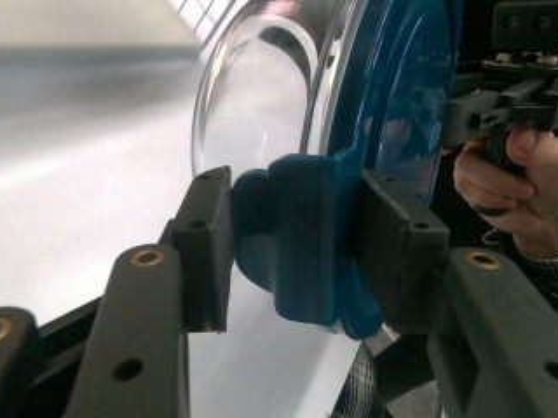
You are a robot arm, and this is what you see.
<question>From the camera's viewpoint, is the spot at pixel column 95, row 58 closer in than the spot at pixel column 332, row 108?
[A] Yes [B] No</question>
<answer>[B] No</answer>
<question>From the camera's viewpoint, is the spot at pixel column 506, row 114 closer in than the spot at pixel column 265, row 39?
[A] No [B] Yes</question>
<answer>[A] No</answer>
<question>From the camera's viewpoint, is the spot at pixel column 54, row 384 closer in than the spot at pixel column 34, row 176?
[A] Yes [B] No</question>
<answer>[A] Yes</answer>
